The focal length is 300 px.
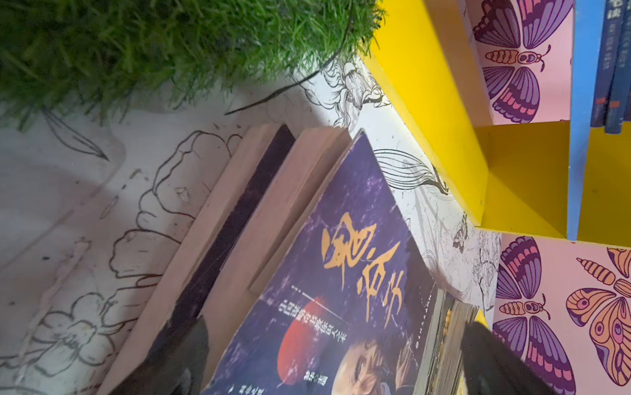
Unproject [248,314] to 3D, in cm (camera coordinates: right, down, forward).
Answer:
(-2.4, 3.9, 11.3)

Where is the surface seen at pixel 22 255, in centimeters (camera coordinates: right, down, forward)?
(-8.9, 1.6, 9.8)

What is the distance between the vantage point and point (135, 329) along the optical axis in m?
0.12

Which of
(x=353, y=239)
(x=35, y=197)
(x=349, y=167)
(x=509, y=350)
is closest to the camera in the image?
(x=509, y=350)

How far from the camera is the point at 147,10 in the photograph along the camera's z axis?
0.09 metres

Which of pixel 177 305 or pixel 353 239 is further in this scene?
pixel 353 239

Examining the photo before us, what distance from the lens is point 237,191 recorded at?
0.13 meters

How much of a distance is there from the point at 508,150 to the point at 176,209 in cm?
58.8

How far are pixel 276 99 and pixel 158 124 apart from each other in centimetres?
6.6

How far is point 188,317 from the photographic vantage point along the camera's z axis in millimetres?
121

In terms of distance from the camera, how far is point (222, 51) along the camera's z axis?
11.2 cm

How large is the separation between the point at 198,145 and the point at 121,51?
0.05 meters

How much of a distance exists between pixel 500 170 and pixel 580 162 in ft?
0.96

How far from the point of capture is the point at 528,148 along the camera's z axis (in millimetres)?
513

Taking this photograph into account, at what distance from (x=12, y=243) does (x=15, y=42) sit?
5.6 cm

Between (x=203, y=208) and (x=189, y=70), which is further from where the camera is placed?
(x=203, y=208)

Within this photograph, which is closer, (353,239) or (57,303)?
(57,303)

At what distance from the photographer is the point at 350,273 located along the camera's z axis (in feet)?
0.54

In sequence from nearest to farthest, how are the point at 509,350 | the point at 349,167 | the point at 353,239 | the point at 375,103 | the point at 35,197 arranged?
1. the point at 509,350
2. the point at 35,197
3. the point at 349,167
4. the point at 353,239
5. the point at 375,103

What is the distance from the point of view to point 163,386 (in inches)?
3.01

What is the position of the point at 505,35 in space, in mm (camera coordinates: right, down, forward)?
(343, -274, 493)

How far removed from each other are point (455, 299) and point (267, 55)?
31.8 centimetres

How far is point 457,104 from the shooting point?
376 millimetres
